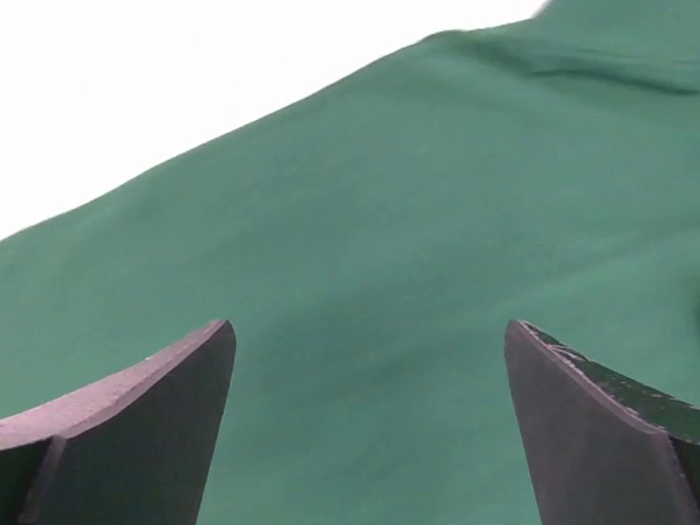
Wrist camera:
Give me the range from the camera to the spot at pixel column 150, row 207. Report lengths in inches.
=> 11.7 inches
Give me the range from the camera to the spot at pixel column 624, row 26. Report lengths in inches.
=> 9.5 inches
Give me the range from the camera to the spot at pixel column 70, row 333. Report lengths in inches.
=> 11.8 inches
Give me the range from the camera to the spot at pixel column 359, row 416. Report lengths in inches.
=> 10.0 inches
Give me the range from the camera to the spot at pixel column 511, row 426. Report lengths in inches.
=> 9.4 inches
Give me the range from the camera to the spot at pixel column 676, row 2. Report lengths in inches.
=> 9.5 inches
